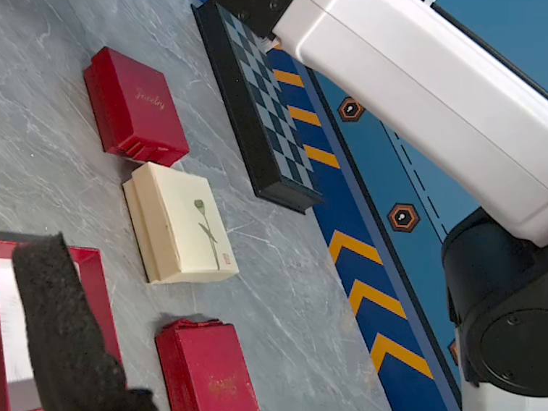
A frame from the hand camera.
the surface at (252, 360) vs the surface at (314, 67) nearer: The surface at (314, 67).
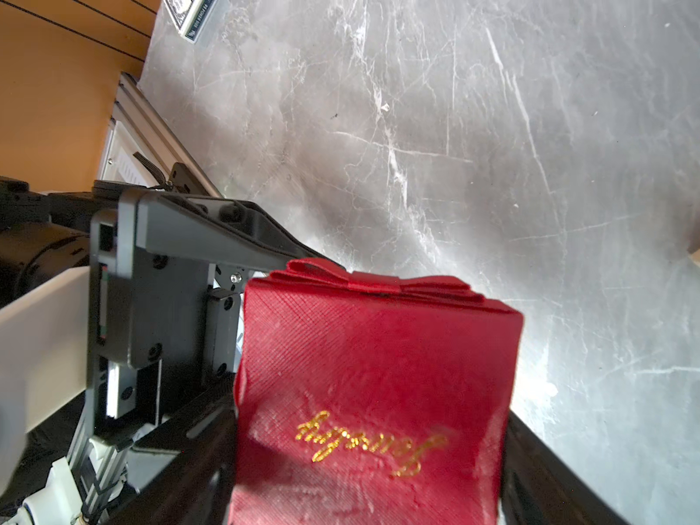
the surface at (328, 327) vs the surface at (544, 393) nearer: The surface at (328, 327).
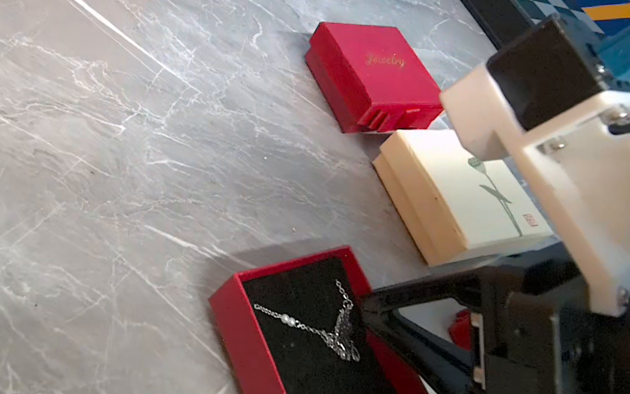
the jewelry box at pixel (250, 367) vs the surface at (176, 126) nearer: The jewelry box at pixel (250, 367).
